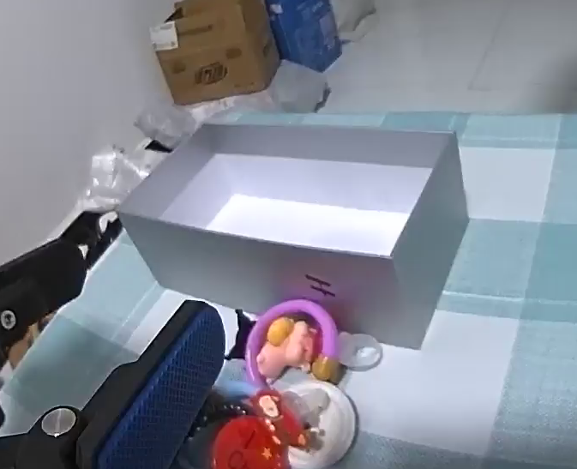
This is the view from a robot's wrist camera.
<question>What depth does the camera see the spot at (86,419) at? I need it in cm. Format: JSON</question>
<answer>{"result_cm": 8.1}</answer>
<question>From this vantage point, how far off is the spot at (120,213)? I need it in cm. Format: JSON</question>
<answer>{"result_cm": 30.5}</answer>
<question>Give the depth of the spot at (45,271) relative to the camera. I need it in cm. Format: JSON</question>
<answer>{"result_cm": 14.6}</answer>
